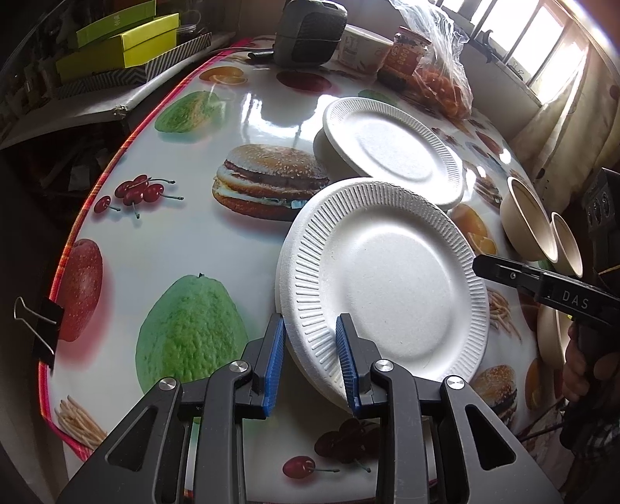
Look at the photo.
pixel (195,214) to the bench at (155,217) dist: 3.2cm
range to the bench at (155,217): 14.7cm
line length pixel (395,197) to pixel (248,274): 12.2cm
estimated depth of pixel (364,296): 14.7cm
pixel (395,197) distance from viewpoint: 17.1cm
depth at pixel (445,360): 14.2cm
